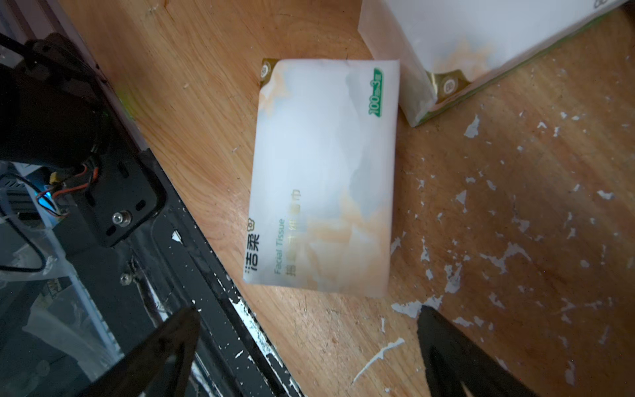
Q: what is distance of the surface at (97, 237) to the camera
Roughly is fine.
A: 20 centimeters
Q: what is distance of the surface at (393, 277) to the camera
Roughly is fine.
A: 17 centimeters
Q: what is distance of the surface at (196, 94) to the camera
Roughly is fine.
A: 20 centimeters
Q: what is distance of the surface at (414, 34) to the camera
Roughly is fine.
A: 13 centimeters
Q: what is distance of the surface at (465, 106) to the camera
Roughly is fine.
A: 18 centimeters
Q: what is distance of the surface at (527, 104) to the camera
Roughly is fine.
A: 17 centimeters
